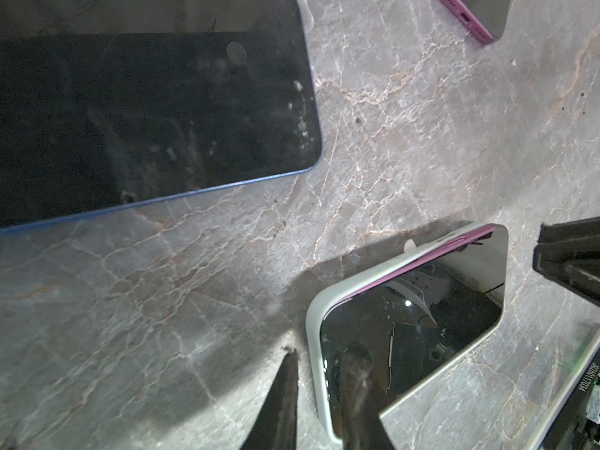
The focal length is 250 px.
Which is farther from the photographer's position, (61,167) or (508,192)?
(508,192)

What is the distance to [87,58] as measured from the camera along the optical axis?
0.077 metres

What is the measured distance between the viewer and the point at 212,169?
0.093 m

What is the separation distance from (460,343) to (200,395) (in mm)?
147

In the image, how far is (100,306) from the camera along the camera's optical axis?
0.089 meters

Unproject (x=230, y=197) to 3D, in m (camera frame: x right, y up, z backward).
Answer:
(-0.027, 0.010, -0.103)

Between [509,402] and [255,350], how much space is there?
0.234m

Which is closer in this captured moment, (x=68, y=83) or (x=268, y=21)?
(x=68, y=83)

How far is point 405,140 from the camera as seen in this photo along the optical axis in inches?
5.43

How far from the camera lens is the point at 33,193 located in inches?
2.95

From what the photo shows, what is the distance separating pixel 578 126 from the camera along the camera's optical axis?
22.8 centimetres

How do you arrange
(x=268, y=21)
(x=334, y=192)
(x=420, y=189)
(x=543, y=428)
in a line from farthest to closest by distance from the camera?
(x=543, y=428)
(x=420, y=189)
(x=334, y=192)
(x=268, y=21)

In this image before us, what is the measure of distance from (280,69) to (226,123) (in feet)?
0.100

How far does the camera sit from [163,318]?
97mm

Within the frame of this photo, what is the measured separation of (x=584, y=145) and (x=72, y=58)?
394 mm

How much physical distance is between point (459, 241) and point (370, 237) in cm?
5.5

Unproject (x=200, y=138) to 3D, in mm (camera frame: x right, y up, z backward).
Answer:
(-34, 28, -91)

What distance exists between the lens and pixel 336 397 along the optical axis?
11.3 centimetres

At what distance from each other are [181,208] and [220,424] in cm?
8.4

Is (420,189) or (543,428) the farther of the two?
(543,428)

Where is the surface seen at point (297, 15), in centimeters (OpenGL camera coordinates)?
(-0.1, 7.9, -10.1)

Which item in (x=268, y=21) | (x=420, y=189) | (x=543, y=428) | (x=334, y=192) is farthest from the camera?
(x=543, y=428)

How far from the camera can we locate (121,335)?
92mm
